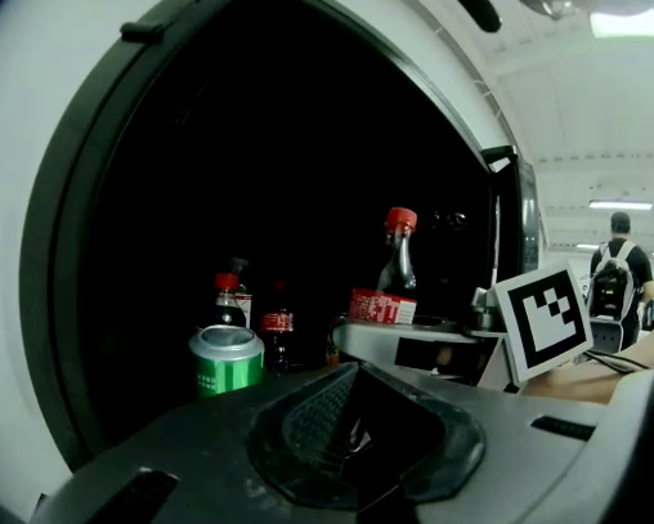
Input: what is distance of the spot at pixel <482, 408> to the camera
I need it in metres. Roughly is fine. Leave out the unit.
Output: 0.05
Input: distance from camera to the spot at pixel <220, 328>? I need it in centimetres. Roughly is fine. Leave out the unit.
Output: 15
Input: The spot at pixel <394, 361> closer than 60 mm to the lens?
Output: Nope.
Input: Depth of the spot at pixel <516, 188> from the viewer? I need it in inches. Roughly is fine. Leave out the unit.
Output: 7
